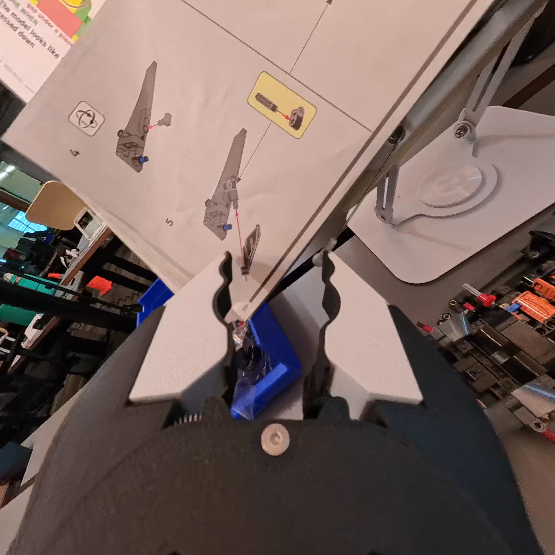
Q1. How far away from the viewer does pixel <22, 224> sit?
A1. 4905 mm

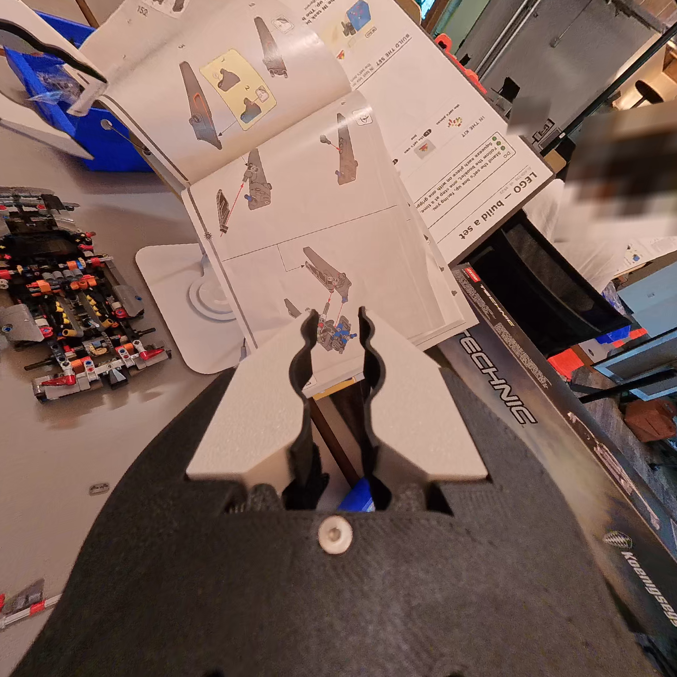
Q2. How far away from the viewer does pixel <561, 482> sit?
A2. 272 mm

